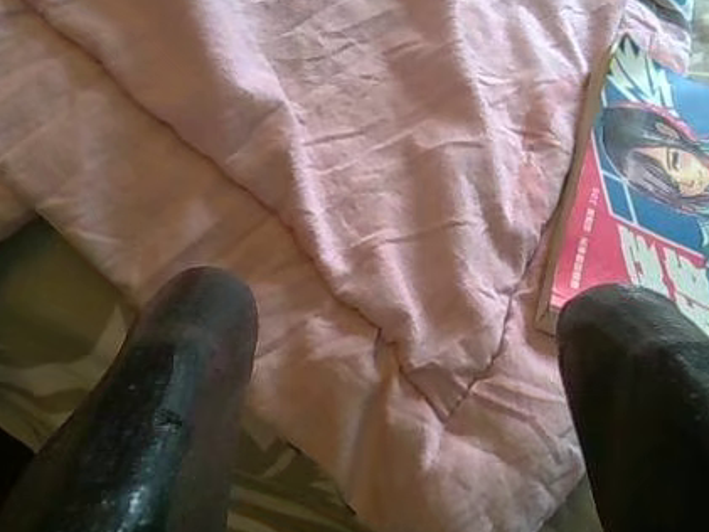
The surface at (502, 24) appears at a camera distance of 30.0 cm.
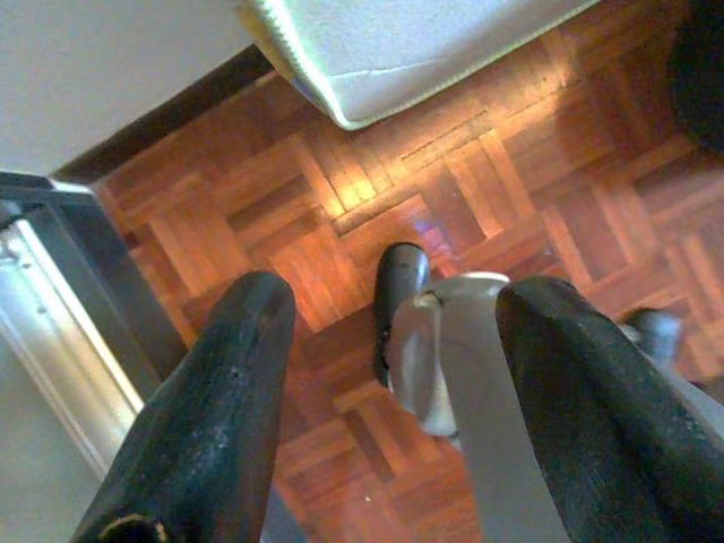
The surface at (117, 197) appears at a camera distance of 64.8 cm.
